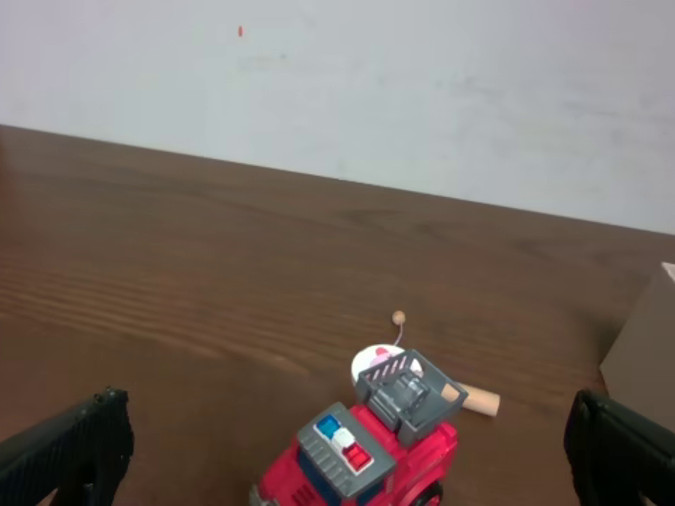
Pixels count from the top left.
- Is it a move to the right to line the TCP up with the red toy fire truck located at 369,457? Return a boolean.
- true
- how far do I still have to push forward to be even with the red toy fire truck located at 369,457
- 66 millimetres
